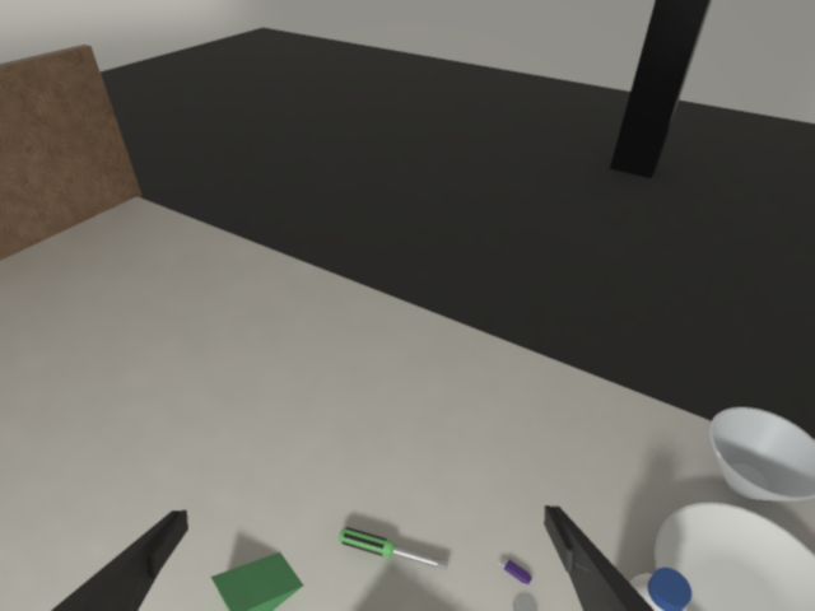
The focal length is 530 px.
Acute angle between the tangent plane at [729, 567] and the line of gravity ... 90 degrees
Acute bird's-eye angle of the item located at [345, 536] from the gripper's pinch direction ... 17 degrees
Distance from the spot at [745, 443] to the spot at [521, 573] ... 32.7 centimeters
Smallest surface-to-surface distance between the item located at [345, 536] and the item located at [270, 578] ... 5.2 centimeters
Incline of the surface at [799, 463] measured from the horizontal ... 59 degrees
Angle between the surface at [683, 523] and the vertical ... 43 degrees
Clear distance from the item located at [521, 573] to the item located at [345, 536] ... 5.3 centimeters
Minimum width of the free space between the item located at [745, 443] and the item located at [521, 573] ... 24.3 centimeters
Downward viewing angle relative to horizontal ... 39 degrees
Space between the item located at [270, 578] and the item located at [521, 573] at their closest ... 19.8 centimeters
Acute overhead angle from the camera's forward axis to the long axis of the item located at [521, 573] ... 53 degrees
